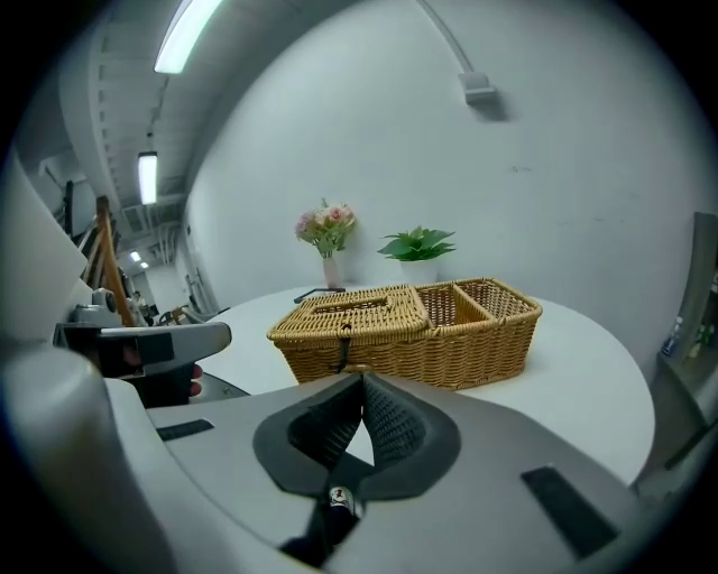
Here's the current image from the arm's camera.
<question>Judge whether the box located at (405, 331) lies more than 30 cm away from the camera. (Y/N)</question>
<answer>N</answer>
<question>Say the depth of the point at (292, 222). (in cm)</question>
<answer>78.1 cm</answer>
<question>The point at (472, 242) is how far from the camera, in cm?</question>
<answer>46.7 cm</answer>
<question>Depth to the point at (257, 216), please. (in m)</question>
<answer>0.915 m</answer>
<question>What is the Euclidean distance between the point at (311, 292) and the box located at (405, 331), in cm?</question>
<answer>57.0 cm</answer>
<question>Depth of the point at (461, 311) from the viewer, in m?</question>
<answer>0.233 m</answer>
